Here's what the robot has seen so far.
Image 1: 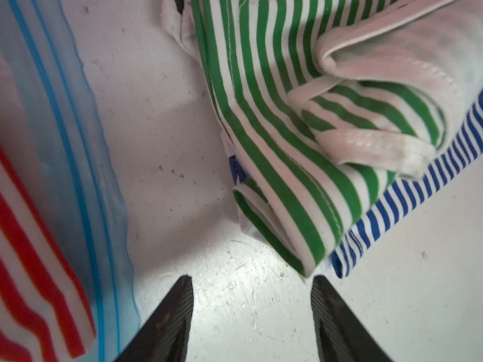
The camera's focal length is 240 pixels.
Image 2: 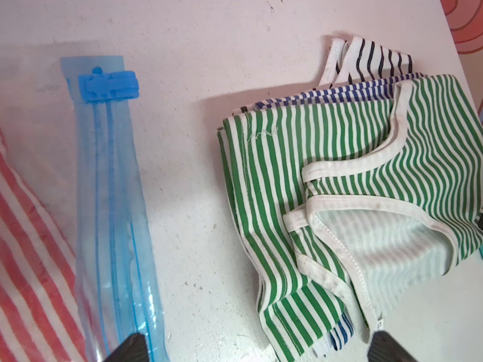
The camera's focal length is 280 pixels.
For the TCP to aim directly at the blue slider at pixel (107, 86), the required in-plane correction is 85 millimeters left and 68 millimeters up.
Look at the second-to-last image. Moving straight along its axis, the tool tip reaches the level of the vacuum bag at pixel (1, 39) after 47 millimeters.
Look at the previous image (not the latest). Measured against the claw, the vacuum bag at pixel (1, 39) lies left.
